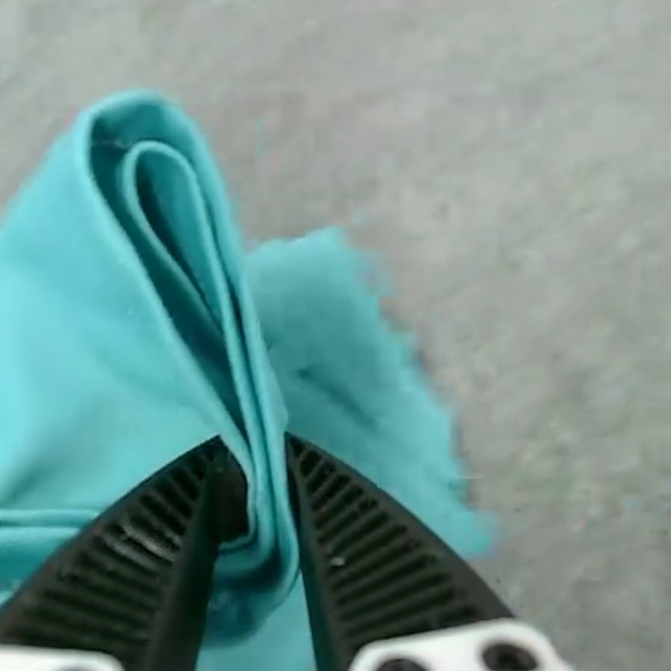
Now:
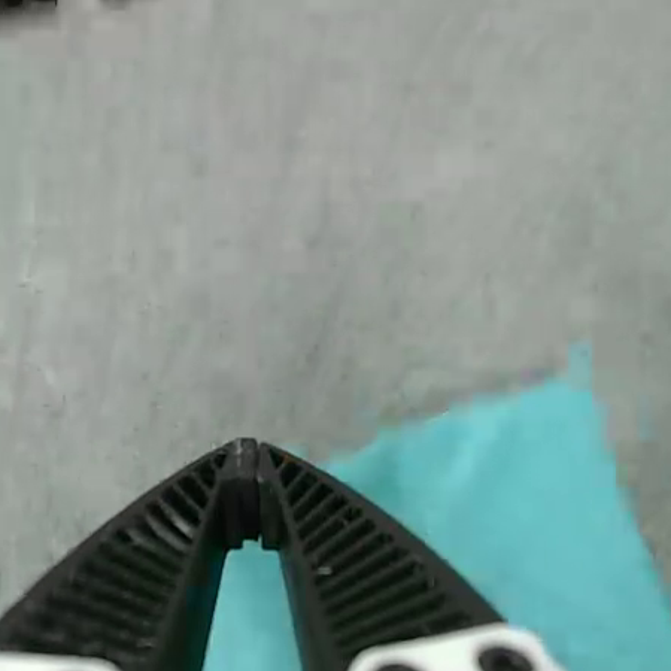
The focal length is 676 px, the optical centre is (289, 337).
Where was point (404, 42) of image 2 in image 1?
out of view
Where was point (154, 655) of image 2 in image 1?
on the gripper
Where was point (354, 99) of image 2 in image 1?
out of view
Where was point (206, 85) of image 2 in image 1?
out of view
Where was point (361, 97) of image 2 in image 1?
out of view
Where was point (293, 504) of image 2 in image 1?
on the gripper
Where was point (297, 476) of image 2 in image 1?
on the gripper
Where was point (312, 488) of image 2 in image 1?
on the gripper
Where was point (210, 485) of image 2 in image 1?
on the gripper
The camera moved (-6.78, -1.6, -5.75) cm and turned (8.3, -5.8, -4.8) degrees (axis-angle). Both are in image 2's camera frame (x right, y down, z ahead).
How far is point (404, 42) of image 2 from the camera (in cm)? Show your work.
Match in image 1: out of view, so can't triangulate
Depth by eye ~ 35.8 cm
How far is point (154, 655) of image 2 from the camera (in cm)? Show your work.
Match in image 1: it moves with the camera, so can't triangulate
Depth by eye ~ 7.9 cm
